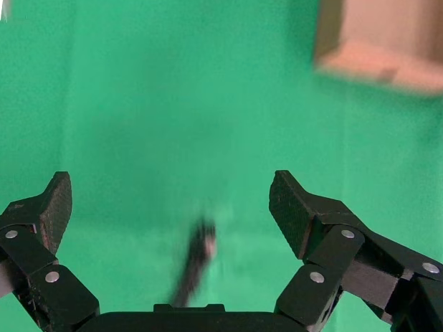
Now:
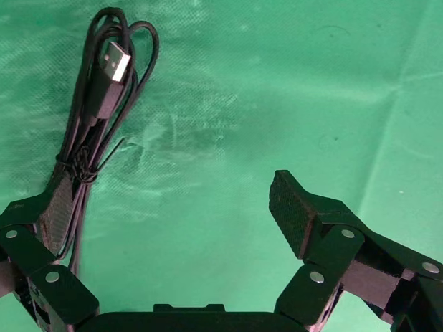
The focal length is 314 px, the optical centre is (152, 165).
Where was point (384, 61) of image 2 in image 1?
hidden
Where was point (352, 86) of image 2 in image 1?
hidden
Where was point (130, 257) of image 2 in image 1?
out of view
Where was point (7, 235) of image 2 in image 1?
on the gripper
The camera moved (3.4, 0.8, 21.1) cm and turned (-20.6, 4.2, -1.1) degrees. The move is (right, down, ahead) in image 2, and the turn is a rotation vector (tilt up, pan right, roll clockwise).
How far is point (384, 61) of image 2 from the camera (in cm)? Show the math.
Same point in image 1: hidden, so can't triangulate
Depth by eye ≈ 19.9 cm
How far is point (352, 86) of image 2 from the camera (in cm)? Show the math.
Same point in image 1: hidden, so can't triangulate
Depth by eye ≈ 19.9 cm
